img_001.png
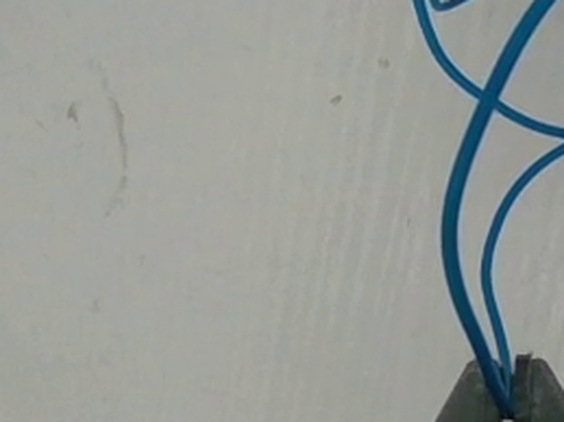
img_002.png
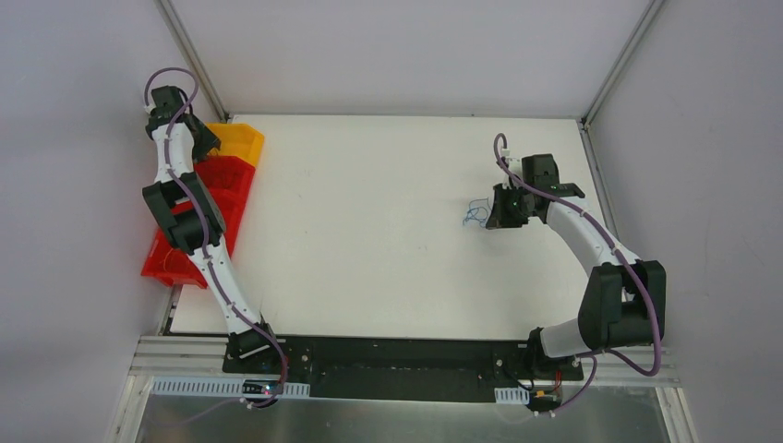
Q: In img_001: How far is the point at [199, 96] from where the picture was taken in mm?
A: 266mm
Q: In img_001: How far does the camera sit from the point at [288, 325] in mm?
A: 273mm
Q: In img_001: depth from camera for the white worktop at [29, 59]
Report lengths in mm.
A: 293mm
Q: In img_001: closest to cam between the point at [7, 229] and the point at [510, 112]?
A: the point at [510, 112]
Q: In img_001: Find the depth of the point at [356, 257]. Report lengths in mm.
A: 254mm
